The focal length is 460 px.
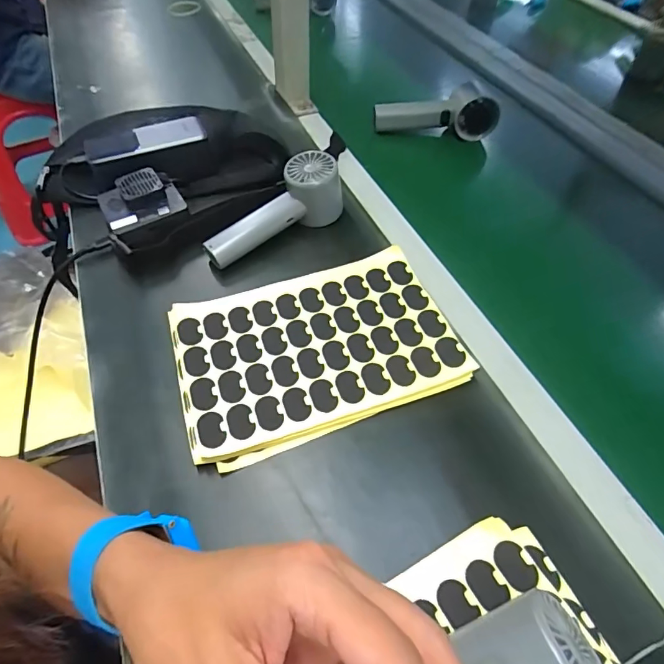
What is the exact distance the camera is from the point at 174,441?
348 mm

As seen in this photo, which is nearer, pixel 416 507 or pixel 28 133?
pixel 416 507

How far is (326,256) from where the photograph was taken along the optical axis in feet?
1.489

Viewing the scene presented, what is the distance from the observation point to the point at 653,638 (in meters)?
0.264

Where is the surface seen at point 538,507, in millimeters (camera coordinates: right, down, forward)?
(134, 114, 298)

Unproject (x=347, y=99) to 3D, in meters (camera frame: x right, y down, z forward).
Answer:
(0.036, -0.555, 1.091)

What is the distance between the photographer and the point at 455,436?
33.3 centimetres

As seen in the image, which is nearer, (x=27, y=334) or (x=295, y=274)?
(x=295, y=274)

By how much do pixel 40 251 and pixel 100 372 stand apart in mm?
574

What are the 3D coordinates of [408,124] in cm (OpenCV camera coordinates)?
(10.2, -27.5, 60.5)

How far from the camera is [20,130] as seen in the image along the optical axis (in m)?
1.715

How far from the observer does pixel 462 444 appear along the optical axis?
0.328 m

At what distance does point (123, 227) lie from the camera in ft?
1.493

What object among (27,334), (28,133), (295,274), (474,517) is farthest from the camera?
(28,133)

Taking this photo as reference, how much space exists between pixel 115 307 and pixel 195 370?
0.394 feet

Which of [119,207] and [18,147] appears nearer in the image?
[119,207]

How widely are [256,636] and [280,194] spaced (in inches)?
16.29

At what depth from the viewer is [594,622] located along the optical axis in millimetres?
266

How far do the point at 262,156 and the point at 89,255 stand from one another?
0.727 feet

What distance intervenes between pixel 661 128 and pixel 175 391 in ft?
2.952

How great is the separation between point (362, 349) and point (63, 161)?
40.1 centimetres

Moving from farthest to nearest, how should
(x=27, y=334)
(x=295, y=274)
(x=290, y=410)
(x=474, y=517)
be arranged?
(x=27, y=334) > (x=295, y=274) > (x=290, y=410) > (x=474, y=517)

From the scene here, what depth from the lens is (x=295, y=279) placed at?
0.434 metres
